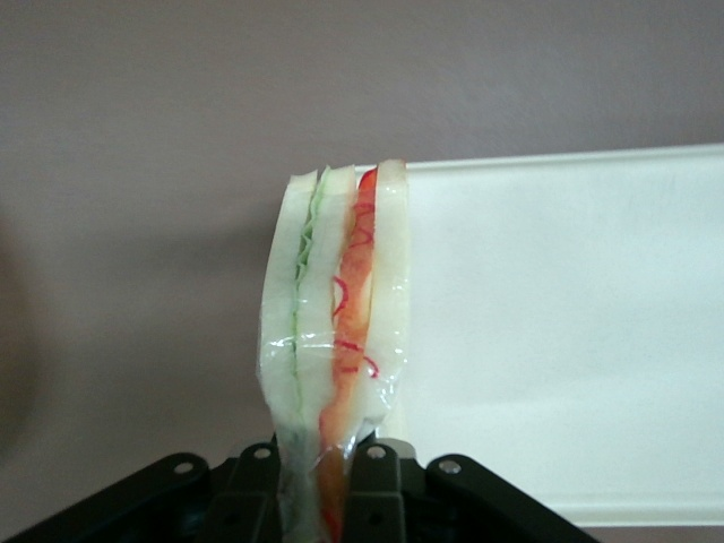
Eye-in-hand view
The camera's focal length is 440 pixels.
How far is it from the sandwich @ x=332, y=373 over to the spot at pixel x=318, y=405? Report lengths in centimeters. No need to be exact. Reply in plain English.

The straight-line distance between the sandwich @ x=332, y=373 and the spot at pixel x=318, y=405 is 1 centimeter.

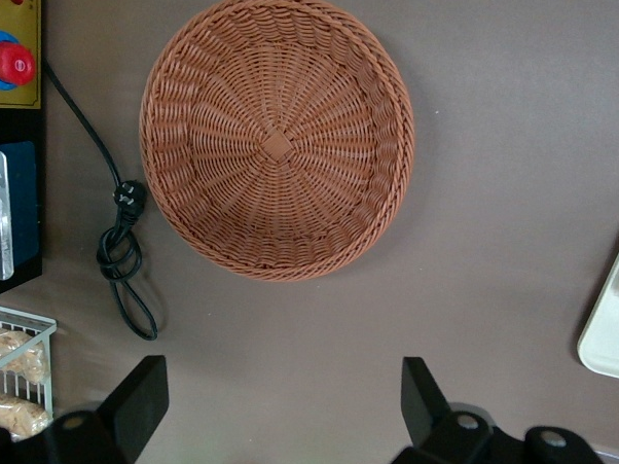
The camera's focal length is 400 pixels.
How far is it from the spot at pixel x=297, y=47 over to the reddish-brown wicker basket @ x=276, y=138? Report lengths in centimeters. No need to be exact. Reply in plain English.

The straight-line distance between the spot at pixel x=297, y=47 and the reddish-brown wicker basket @ x=276, y=138 is 10 centimeters.

